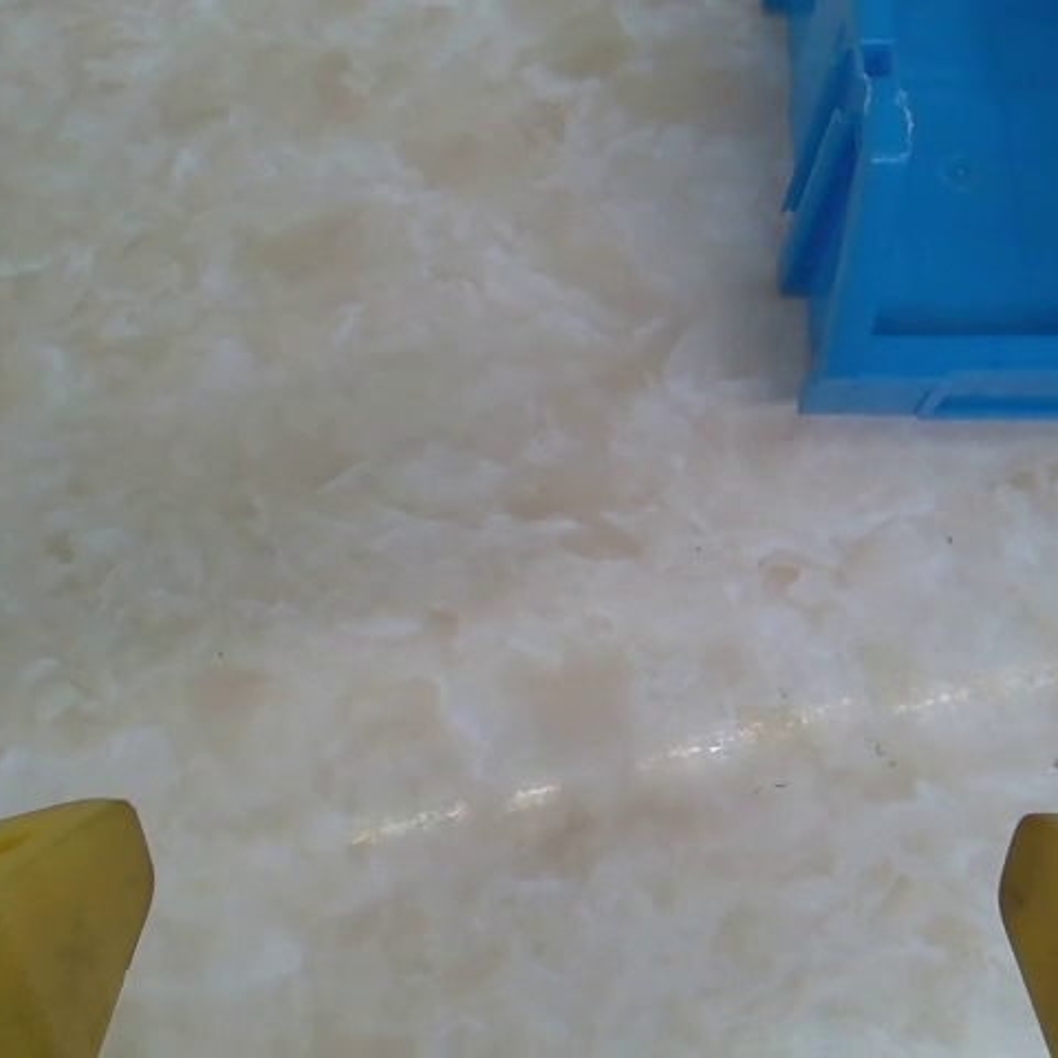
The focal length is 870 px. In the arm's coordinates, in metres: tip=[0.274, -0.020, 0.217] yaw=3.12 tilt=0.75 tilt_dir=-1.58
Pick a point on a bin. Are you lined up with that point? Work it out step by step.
Bin: at (1023, 243)
Where the gripper would land if lowered straight down: (577, 816)
Gap right in the image ≈ 0.174 m
Gap up in the image ≈ 0.214 m
Image right, in the arm's axes = (cos(yaw), sin(yaw)) = (cos(3.12), sin(3.12)) = (-1.000, 0.022)
Image up, in the arm's axes = (-sin(yaw), cos(yaw)) = (-0.022, -1.000)
Move = gap right * image right + gap up * image up = 0.174 * (-1.000, 0.022) + 0.214 * (-0.022, -1.000) = (-0.179, -0.210) m
Goal = tip + move = (0.274, -0.020) + (-0.179, -0.210) = (0.095, -0.230) m
Distance to move = sqrt((-0.179)^2 + (-0.210)^2) = 0.276 m
Lined up (within 0.02 m)? 0.276 >= 0.02, so no
